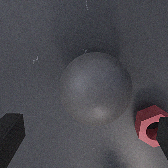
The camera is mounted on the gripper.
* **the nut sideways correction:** Right: 5.1 centimetres
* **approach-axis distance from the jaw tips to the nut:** 4.5 centimetres
